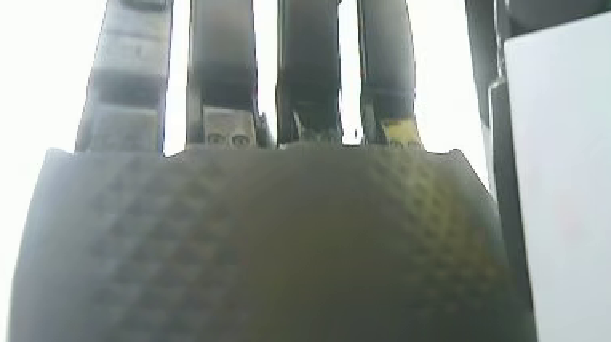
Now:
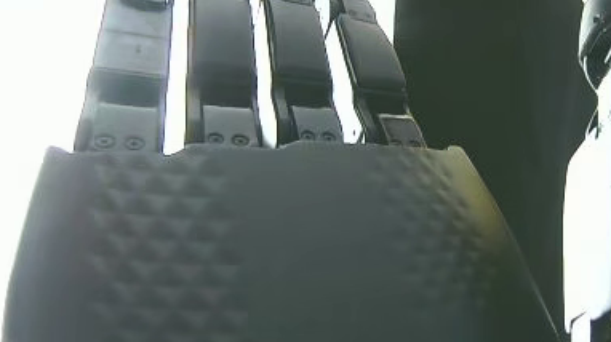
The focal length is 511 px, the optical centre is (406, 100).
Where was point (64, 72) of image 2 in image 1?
[37, 139]
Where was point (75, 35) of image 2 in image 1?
[31, 94]
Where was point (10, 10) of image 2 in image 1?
out of view
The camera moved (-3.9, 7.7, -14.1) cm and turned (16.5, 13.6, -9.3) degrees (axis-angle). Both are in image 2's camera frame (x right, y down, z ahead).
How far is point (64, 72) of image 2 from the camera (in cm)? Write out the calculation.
Match in image 1: (37, 139)
Lens distortion: too large to triangulate
Depth ≈ 36.2 cm
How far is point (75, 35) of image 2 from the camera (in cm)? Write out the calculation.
Match in image 1: (31, 94)
Lens distortion: too large to triangulate
Depth ≈ 36.4 cm
